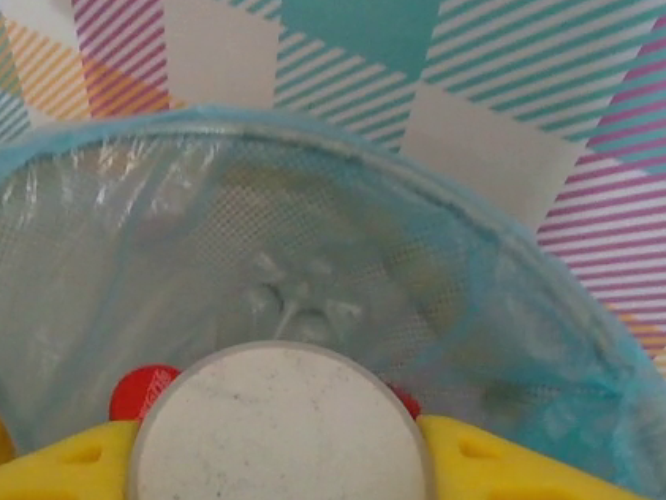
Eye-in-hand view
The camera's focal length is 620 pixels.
How much extra distance from the camera does point column 600, row 0 have compared with point column 171, row 415? Answer: It's 18.5 cm deeper.
How much extra distance from the camera does point column 575, row 133 have compared with point column 318, row 147? Answer: It's 6.4 cm deeper.
Determine the distance from point column 302, row 124 to point column 600, row 0. Answer: About 13.5 cm apart.
How far does point column 652, row 46 lie from the point of view of this shot? Answer: Approximately 26.6 cm.
